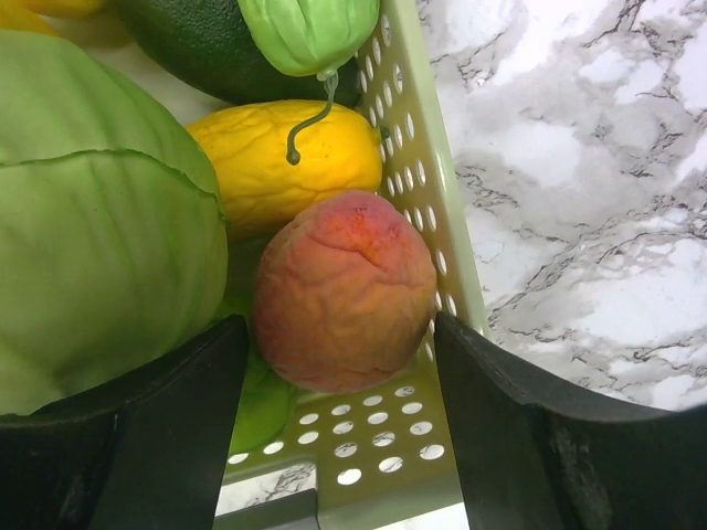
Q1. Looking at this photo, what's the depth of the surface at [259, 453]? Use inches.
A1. About 6.6 in.

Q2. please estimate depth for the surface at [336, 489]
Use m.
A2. About 0.140 m.

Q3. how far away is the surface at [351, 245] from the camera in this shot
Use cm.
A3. About 11.7 cm.

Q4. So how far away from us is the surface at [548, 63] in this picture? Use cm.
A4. About 20.7 cm.

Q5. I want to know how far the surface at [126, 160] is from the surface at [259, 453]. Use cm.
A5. About 12.6 cm.

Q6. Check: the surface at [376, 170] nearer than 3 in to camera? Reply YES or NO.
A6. NO.

